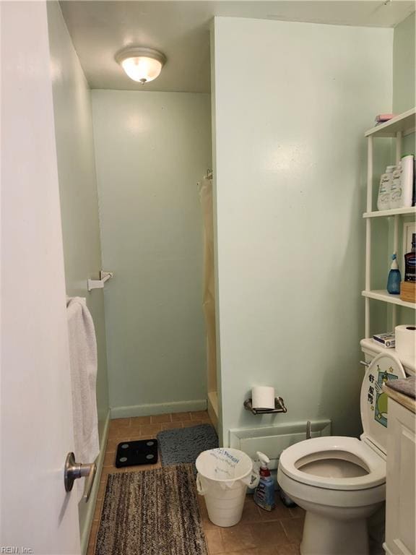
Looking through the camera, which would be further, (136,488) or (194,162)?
(194,162)

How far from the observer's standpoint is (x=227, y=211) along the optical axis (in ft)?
6.44

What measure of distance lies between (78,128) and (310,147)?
1.31 metres

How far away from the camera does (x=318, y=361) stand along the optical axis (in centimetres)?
214

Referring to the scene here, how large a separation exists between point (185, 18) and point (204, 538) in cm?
254

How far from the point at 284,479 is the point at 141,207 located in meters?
2.09

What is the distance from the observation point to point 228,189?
195 cm

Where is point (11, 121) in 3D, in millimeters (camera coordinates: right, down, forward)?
(-271, -215, 512)

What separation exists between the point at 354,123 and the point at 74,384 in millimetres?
1939

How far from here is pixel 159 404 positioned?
3068 mm

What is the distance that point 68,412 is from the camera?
2.75ft

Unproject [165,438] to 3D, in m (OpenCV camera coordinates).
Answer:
(-0.31, 1.16, 2.68)

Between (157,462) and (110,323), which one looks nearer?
(157,462)

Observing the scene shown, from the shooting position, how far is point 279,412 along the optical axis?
6.88 feet

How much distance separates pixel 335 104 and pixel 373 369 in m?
1.41

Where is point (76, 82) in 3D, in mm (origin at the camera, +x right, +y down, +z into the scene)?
(-755, -1116, 2123)

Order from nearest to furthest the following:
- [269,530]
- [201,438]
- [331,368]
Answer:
[269,530]
[331,368]
[201,438]

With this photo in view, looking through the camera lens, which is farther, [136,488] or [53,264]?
[136,488]

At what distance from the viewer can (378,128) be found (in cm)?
183

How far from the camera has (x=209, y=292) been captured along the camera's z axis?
2744 millimetres

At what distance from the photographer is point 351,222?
2.11 m

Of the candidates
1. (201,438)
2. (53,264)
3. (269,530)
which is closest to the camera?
(53,264)

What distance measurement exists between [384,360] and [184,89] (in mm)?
2321
